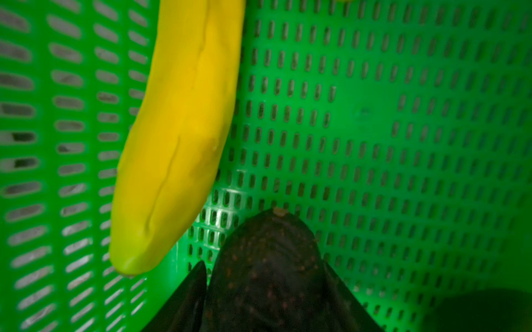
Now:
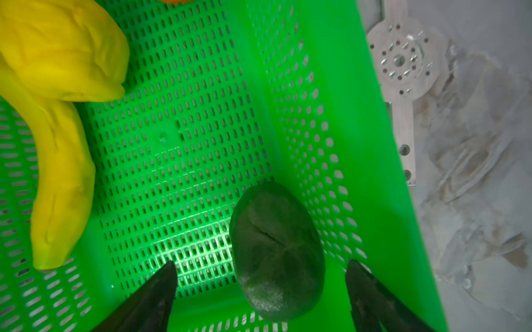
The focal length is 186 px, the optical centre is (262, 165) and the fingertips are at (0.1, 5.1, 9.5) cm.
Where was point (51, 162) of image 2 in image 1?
[186, 65]
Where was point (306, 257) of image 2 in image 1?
out of view
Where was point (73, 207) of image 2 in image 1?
[197, 175]
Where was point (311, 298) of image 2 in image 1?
out of view
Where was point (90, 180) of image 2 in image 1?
[226, 129]
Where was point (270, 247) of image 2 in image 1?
out of view
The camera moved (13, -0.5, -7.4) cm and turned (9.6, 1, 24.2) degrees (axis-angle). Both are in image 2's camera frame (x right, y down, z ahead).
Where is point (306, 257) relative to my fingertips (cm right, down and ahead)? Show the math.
Same point in image 1: out of view, so can't triangulate
Depth ≈ 10.7 cm
Right of the camera ≈ 2.5 cm
Down from the camera ≈ 5.0 cm
From the fingertips = (right, down, depth) - fingertips = (2.5, 5.0, 10.7) - (0.1, 5.1, 9.5) = (2.4, -0.1, 1.2) cm
Between the fingers? maybe
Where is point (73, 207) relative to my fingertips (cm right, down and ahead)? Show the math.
Same point in image 1: (197, 175)
Lens distortion: small
With the camera's turn undone = (197, 175) rotated by (-9.6, -1, -24.2) degrees = (208, 234)
Parallax in x = 208 - 73 = 135 px
Pixels from centre = 208 - 262 = -54 px
Depth = (focal length · move right - pixels from centre · move ahead) / parallax = (186 · 13 - (-54) · (-7.4)) / 135 = (2418 - 399.6) / 135 = 2018.4 / 135 = 15.0 cm
Right of the camera ≈ -15.3 cm
Down from the camera ≈ 3.2 cm
From the fingertips = (right, down, depth) - fingertips = (-15.3, 3.2, 15.0) - (0.1, 5.1, 9.5) = (-15.4, -1.9, 5.5) cm
Between the fingers? no
